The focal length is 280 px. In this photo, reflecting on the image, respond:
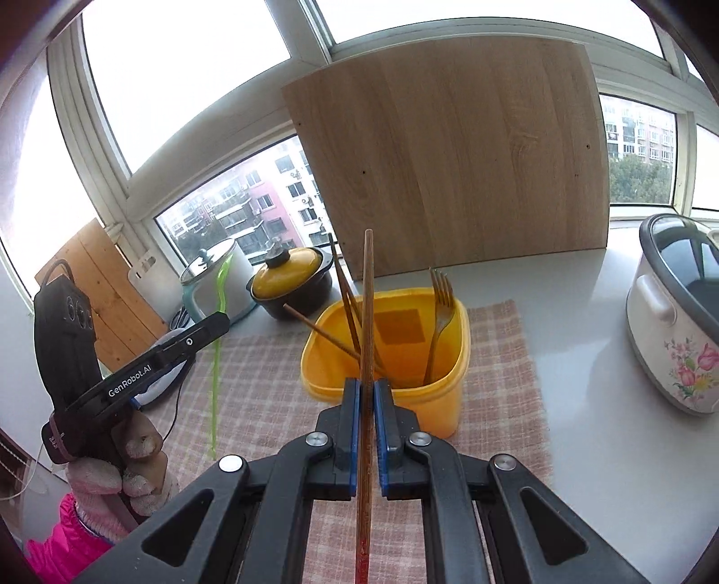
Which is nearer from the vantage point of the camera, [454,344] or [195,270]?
[454,344]

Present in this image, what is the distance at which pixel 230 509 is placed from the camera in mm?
49

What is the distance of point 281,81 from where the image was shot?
1.153ft

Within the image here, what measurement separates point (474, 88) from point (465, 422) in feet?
1.56

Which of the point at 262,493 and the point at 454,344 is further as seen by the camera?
the point at 454,344

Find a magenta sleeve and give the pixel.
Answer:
(59, 548)

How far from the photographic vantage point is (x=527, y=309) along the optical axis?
0.37 meters

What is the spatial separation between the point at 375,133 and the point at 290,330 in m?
0.39

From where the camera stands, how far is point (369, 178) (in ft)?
1.42

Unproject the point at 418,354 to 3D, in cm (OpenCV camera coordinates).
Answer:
(6.6, 4.9, 31.9)

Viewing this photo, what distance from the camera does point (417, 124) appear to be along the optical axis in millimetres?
357

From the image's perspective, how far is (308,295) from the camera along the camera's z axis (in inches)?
19.50

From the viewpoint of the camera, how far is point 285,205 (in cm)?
62.6

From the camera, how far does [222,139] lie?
43.7cm

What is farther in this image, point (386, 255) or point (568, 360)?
point (386, 255)

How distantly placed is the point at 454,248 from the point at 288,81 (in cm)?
43.9

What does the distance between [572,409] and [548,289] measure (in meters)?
0.21

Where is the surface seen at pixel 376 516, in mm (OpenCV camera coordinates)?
(16, 219, 238)
